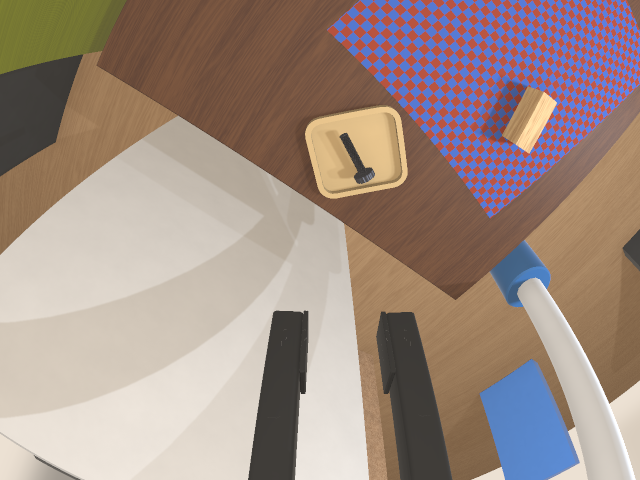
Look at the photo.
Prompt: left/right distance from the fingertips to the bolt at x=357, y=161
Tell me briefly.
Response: Approximately 1 inch to the right.

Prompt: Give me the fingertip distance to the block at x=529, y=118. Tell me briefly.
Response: Around 13 inches, I'd say.

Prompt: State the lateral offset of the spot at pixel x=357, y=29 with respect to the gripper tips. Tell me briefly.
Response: Just about 1 inch to the right.

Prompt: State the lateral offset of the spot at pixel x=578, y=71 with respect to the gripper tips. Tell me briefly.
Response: 13 inches to the right, approximately.

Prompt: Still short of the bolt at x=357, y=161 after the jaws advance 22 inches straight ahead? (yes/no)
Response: no

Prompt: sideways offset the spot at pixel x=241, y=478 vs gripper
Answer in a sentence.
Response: My estimate is 4 inches to the left.

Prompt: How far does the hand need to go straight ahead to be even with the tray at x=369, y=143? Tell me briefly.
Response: Something like 11 inches.

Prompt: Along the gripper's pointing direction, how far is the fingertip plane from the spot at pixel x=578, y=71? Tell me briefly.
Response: Around 11 inches to go.

